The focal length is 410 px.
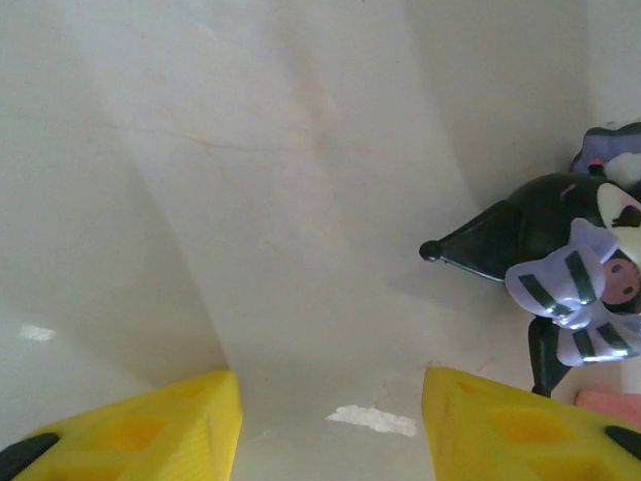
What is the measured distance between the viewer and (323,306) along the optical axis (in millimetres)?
97

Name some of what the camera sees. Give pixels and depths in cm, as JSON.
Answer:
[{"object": "dark white-faced figurine", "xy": [528, 231], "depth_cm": 8.6}]

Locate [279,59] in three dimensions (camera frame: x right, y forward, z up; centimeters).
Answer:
(-0.9, 8.8, 4.0)

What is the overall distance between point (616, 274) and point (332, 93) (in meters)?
0.070

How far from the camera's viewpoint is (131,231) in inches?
3.32

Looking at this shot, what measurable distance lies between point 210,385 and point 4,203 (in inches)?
2.10

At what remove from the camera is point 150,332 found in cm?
8.8

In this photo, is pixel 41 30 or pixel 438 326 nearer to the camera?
pixel 41 30

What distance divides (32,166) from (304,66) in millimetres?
59

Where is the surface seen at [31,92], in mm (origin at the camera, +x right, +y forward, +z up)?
(-55, 77, 28)

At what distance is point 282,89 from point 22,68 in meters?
0.050

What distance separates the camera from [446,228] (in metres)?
0.104

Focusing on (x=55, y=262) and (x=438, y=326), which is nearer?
(x=55, y=262)

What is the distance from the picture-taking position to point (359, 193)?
0.097 metres

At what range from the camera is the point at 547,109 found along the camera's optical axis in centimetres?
10.8

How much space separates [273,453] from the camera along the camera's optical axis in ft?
0.322

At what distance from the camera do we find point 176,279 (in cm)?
8.8
